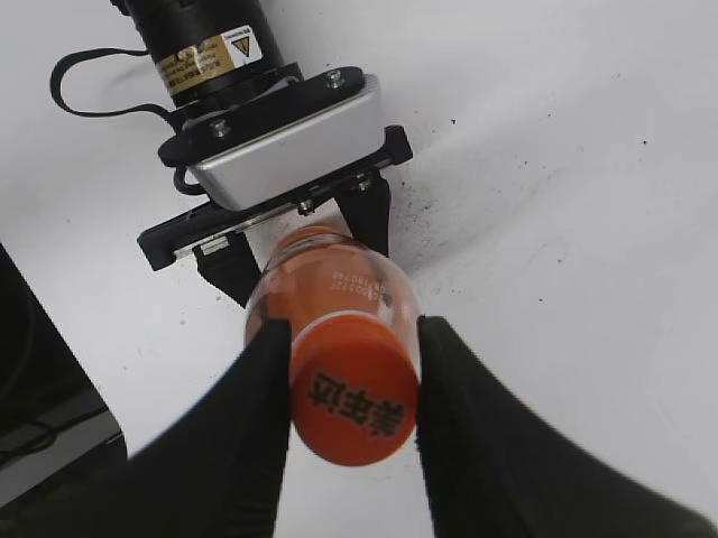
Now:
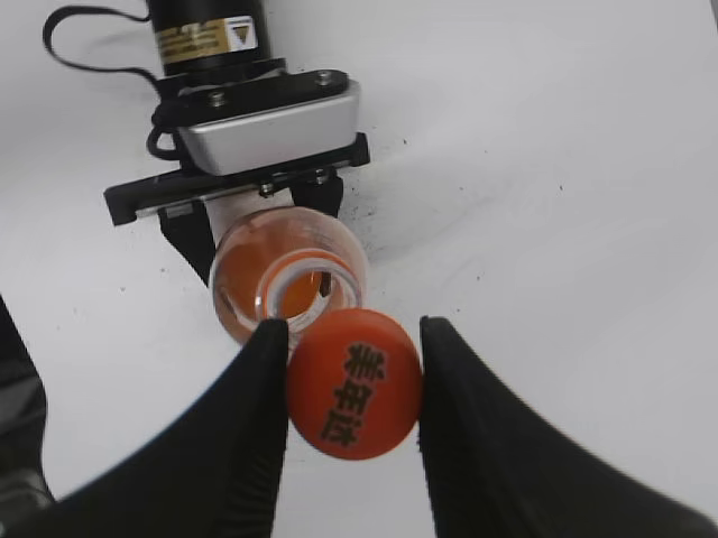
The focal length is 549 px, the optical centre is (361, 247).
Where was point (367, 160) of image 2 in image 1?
[409, 156]
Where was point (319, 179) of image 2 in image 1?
[361, 185]
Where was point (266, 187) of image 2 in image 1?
[305, 205]
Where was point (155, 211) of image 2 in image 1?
[191, 249]
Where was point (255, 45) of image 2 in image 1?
[260, 55]
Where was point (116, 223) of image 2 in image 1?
[154, 268]
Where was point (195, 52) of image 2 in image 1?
[199, 76]
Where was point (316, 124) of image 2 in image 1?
[335, 135]
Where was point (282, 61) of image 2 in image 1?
[292, 67]
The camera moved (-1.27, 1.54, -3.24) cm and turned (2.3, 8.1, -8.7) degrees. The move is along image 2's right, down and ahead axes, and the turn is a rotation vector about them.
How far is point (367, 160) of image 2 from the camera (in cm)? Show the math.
Same point in image 1: (409, 156)
Lens distortion: small
With the camera's turn undone = (409, 156) rotated by (-2.3, -8.1, 8.7) degrees = (343, 181)
Shift in x = 343 − 367 = -24 px
Pixels from centre = 343 − 361 = -18 px
Depth = (focal length × move right − pixels from centre × move ahead) ÷ shift = (549 × (-1.27) − (-18) × (-3.24)) ÷ (-24) = (-697.23 − 58.32) ÷ (-24) = -755.55 ÷ (-24) = 31.5 cm
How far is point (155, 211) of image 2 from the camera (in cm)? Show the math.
Same point in image 1: (191, 249)
Lens distortion: small
With the camera's turn undone = (191, 249) rotated by (-2.3, -8.1, 8.7) degrees = (102, 238)
Shift in x = 102 − 155 = -53 px
Pixels from centre = 102 − 361 = -259 px
Depth = (focal length × move right − pixels from centre × move ahead) ÷ shift = (549 × (-1.27) − (-259) × (-3.24)) ÷ (-53) = (-697.23 − 839.16) ÷ (-53) = -1536.39 ÷ (-53) = 29.0 cm
